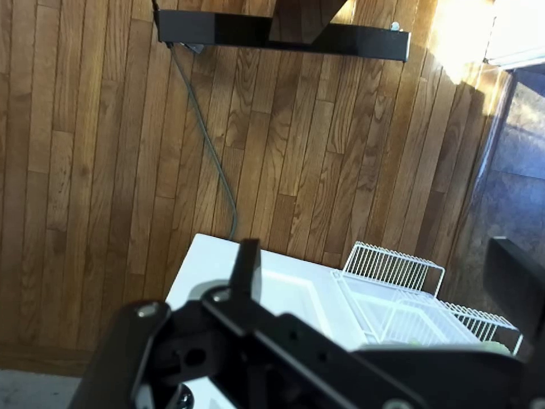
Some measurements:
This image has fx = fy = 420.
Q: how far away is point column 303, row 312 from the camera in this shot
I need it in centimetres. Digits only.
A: 93
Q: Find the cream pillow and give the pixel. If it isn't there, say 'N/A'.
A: N/A
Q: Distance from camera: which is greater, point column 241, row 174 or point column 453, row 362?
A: point column 241, row 174
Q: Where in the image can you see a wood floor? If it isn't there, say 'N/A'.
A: column 117, row 188
